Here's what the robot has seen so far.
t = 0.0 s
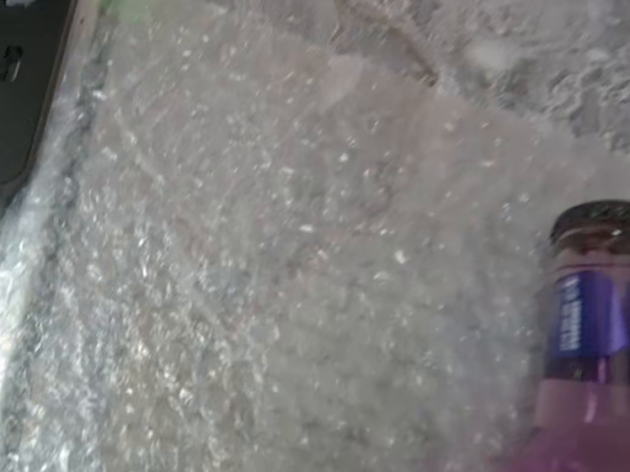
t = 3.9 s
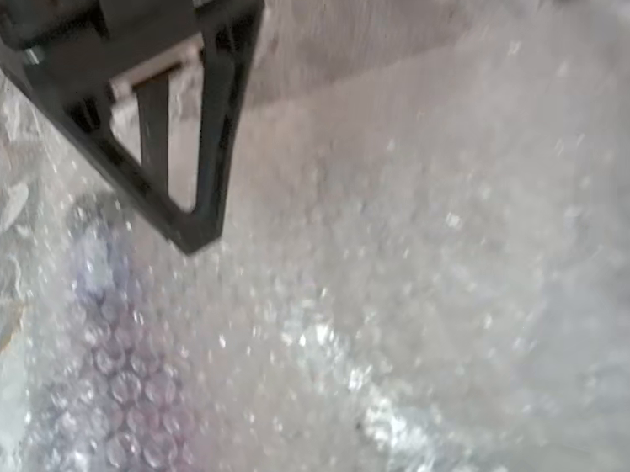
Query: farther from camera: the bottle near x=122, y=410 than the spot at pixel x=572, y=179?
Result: no
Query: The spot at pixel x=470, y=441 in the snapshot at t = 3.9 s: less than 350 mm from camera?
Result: yes
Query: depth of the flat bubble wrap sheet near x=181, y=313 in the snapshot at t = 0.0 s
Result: 180 mm
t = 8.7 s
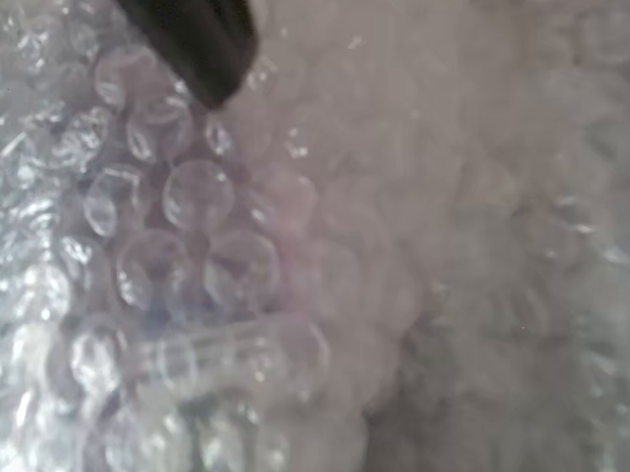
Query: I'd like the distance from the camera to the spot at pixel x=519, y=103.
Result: 102 mm
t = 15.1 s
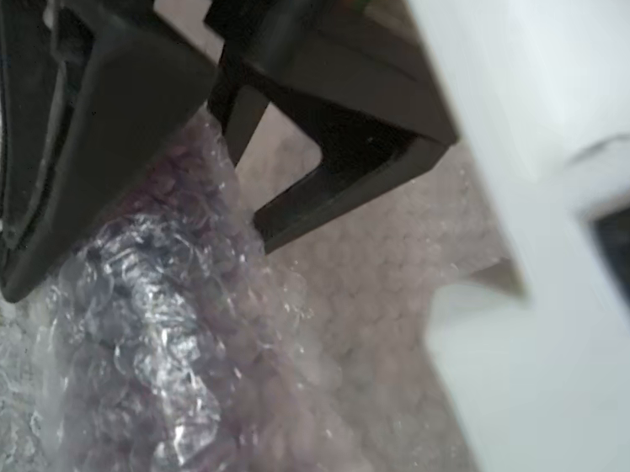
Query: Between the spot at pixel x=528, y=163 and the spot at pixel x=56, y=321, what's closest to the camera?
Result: the spot at pixel x=528, y=163
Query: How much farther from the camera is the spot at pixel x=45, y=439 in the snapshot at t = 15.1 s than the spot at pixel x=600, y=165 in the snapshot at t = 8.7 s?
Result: 39 mm
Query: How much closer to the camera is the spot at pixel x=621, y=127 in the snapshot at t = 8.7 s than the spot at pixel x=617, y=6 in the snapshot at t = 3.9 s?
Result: 200 mm
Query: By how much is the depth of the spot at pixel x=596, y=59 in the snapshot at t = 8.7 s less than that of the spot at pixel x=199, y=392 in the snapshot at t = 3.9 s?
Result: 115 mm
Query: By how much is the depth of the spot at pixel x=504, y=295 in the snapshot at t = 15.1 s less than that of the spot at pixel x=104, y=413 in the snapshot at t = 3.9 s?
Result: 135 mm
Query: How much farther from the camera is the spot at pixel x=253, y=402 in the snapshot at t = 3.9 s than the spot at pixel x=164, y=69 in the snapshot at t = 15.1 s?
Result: 125 mm
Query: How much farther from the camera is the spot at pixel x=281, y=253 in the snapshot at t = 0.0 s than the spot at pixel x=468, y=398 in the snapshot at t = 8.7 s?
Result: 106 mm
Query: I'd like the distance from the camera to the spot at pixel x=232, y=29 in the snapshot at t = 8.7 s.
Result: 79 mm
